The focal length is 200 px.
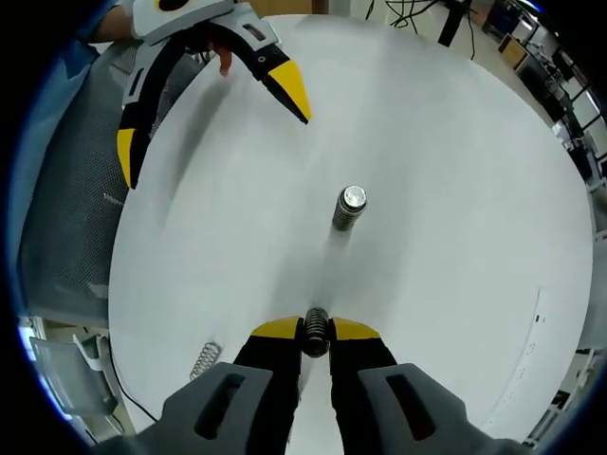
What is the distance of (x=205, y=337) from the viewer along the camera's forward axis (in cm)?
14.3

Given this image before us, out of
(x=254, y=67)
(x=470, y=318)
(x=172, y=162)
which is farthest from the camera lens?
(x=172, y=162)

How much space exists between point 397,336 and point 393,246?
0.245 ft

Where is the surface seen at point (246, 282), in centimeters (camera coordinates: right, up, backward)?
(-5.2, -4.0, -15.0)

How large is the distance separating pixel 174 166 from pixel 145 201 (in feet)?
0.176

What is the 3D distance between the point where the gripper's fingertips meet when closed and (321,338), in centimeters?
3.5

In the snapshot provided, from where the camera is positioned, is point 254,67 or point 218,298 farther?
point 218,298

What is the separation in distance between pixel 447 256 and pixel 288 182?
0.494 ft

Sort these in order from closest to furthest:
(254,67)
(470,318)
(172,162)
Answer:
(254,67) → (470,318) → (172,162)

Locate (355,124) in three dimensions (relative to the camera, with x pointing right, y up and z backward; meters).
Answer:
(0.041, 0.102, -0.169)

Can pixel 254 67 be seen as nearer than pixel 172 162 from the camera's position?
Yes

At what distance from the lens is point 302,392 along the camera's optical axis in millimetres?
131

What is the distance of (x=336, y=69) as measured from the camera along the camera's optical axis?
186 millimetres

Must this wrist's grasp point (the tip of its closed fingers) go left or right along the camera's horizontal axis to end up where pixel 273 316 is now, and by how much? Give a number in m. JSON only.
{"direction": "left", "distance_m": 0.034}

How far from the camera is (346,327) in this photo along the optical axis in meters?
0.094

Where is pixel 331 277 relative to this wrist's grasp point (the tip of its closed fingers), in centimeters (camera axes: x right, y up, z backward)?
(1.1, 2.8, -2.2)

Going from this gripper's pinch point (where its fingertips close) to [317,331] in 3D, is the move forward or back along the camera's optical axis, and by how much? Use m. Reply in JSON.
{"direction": "back", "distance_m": 0.026}

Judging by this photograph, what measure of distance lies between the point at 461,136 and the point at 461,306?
7.27 inches

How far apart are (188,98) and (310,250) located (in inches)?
10.49

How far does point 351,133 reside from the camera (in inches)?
6.59

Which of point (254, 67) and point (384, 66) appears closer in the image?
point (254, 67)

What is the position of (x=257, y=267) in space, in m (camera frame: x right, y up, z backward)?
(-0.042, -0.028, -0.151)

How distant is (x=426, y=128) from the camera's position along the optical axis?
166 millimetres

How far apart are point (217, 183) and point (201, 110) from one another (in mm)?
117

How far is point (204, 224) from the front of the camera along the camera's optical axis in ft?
0.523

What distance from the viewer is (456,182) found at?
0.510ft

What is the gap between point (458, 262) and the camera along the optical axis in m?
0.143
